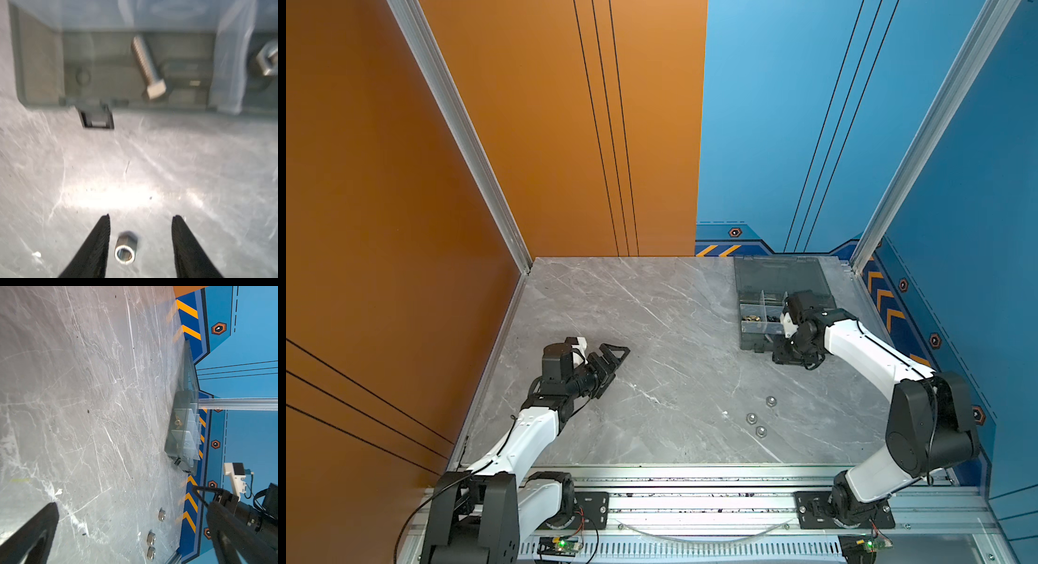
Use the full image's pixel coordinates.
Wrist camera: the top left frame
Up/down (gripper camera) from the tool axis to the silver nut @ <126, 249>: Down.
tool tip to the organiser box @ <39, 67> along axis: 7.6 centimetres.
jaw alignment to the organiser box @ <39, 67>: 8.1 centimetres to the left and 7.6 centimetres up.
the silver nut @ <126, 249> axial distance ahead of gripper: 4.2 centimetres.
